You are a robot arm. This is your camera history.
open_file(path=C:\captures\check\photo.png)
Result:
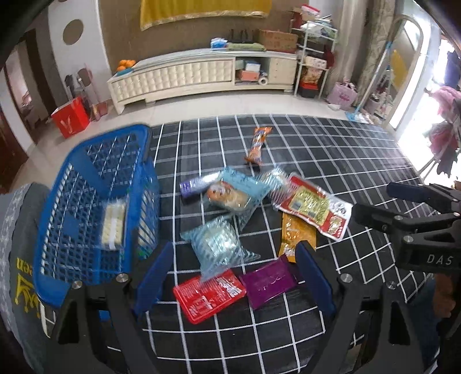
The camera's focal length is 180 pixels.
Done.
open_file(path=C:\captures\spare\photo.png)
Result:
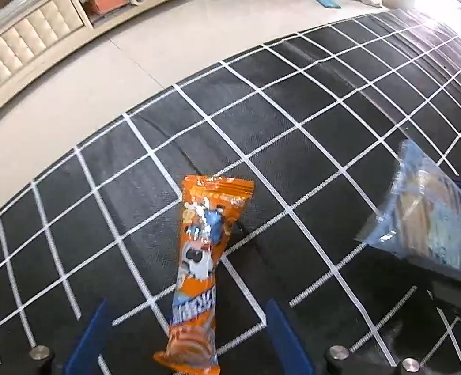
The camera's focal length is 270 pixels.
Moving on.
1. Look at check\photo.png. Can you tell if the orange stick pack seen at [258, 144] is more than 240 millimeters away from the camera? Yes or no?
yes
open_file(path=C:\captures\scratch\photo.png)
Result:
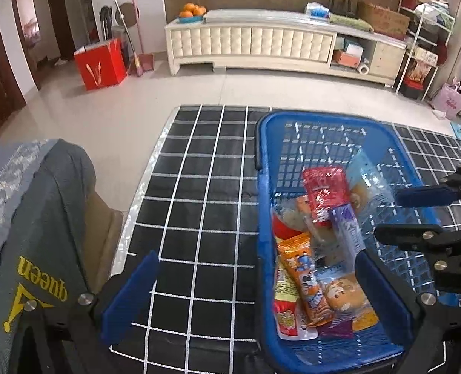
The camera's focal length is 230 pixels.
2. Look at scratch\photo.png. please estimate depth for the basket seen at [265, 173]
198 millimeters
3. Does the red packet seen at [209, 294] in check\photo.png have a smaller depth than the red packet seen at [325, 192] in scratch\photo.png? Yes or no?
yes
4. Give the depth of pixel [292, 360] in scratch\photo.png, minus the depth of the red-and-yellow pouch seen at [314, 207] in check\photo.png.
-184 millimeters
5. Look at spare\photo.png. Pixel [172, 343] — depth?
114 millimeters
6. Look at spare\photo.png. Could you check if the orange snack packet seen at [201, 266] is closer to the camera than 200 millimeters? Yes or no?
yes
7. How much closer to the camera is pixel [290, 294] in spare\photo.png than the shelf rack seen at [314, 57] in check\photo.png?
982 millimeters
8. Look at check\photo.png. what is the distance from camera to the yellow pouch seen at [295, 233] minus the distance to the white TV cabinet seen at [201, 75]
-990 millimeters
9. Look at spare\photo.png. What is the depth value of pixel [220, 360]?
127 millimeters
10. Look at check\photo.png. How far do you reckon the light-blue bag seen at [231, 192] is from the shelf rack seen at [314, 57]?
1664 millimeters
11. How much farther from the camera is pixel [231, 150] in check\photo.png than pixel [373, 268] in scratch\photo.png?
300 millimeters
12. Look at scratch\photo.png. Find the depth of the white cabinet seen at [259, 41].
1288 millimeters
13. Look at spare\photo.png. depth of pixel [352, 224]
159 millimeters
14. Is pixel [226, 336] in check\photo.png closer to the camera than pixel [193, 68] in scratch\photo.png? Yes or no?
yes
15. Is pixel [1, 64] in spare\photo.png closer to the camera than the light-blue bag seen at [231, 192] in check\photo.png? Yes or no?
no
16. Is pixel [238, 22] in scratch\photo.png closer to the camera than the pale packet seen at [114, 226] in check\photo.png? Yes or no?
no
